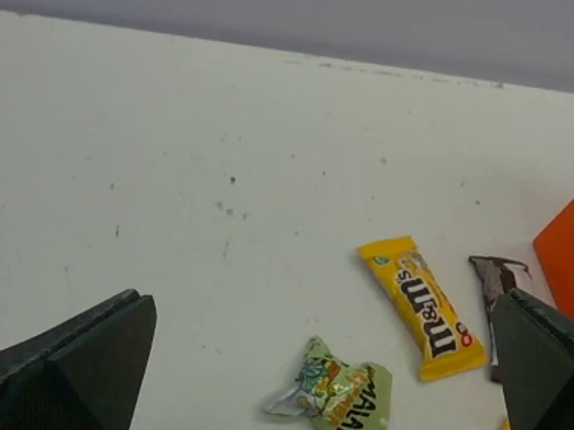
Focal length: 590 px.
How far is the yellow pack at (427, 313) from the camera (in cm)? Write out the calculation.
True span ≈ 13.1 cm
Opposite edges: (391, 240), (456, 372)
Span in pixels = √((456 - 391)² + (372 - 240)²) = 147 px
Distance from the camera = focal length × true span / span in pixels = 590 × 13.1 / 147 = 52.6 cm
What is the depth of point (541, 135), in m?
0.731
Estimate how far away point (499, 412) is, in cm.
49.1
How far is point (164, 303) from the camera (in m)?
0.467
